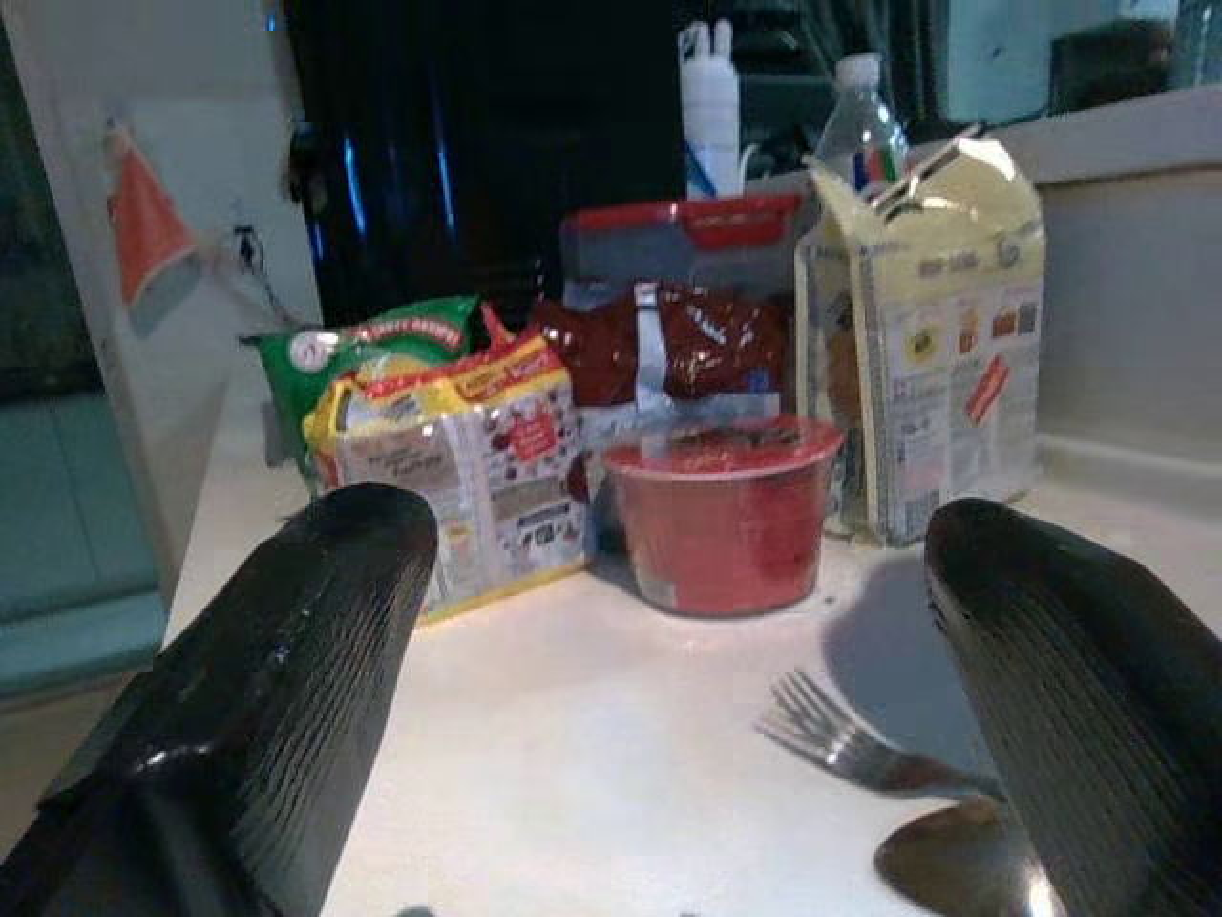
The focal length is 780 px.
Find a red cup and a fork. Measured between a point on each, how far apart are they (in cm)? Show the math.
Red cup: at (722, 505), depth ≈ 36.7 cm
Fork: at (808, 725), depth ≈ 29.5 cm
Difference across the image ≈ 8.2 cm
Depth difference = 36.7 - 29.5 = 7.2 cm
Straight-line distance = sqrt(difference across the image^2 + depth difference^2) = sqrt(8.2^2 + 7.2^2) = 10.9 cm
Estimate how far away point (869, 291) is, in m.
0.409
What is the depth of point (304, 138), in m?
0.529
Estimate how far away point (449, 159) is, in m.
0.529
